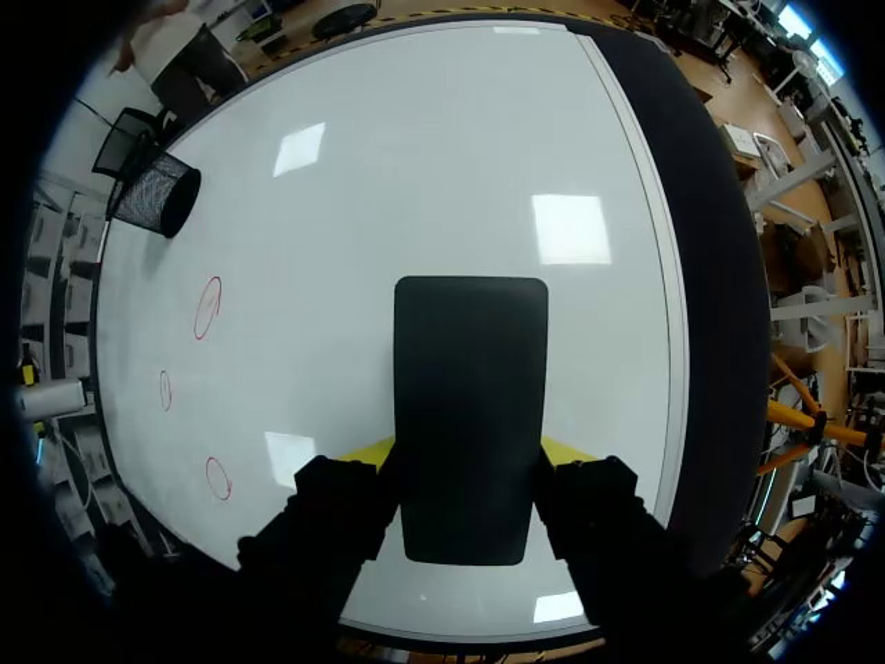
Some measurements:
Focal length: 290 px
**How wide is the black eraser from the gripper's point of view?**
0.048 m

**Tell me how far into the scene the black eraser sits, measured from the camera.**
0.089 m

